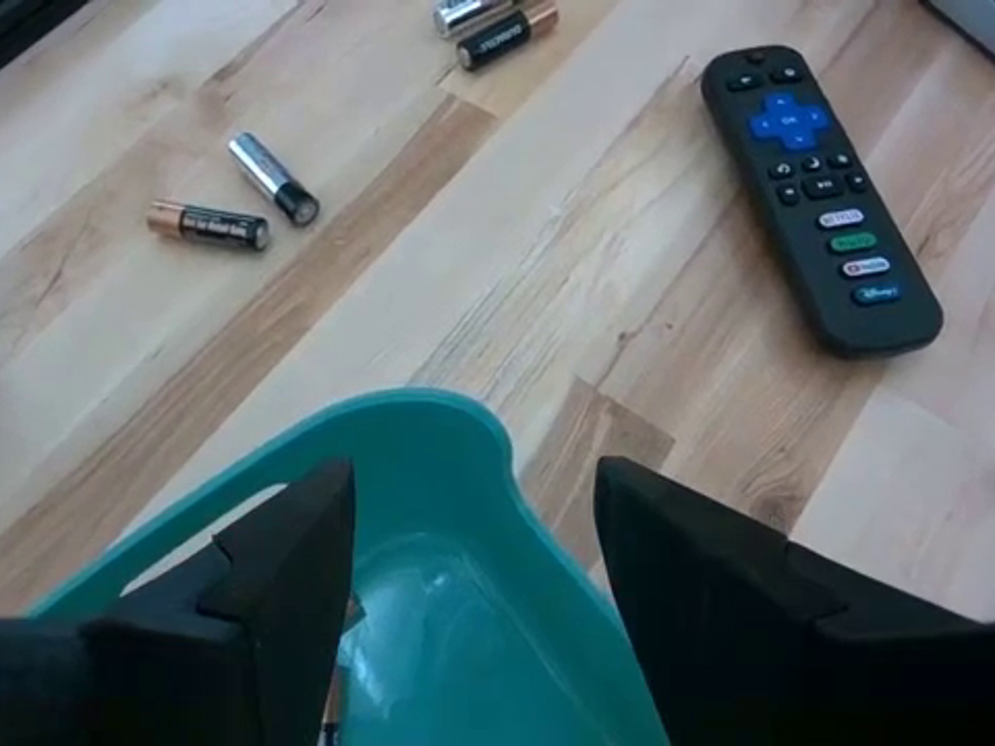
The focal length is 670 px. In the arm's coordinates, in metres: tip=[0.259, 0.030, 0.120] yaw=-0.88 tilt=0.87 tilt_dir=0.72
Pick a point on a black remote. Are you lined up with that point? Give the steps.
Black remote: pixel (819, 197)
Where the gripper would land, going straight down: (459, 624)
Error right in the image ≈ 0.134 m
Error up in the image ≈ 0.137 m
Image right, in the arm's axes = (cos(yaw), sin(yaw)) = (cos(-0.88), sin(-0.88)) = (0.637, -0.771)
Image up, in the arm's axes = (-sin(yaw), cos(yaw)) = (0.771, 0.637)
Move = error right × image right + error up × image up = 0.134 × (0.637, -0.771) + 0.137 × (0.771, 0.637) = (0.191, -0.016) m
Goal = tip + move = (0.259, 0.030) + (0.191, -0.016) = (0.450, 0.014) m
Length of the move = √(0.191² + (-0.016)²) = 0.192 m
Lined up (within 0.02 m)? 0.192 ≥ 0.02, so no
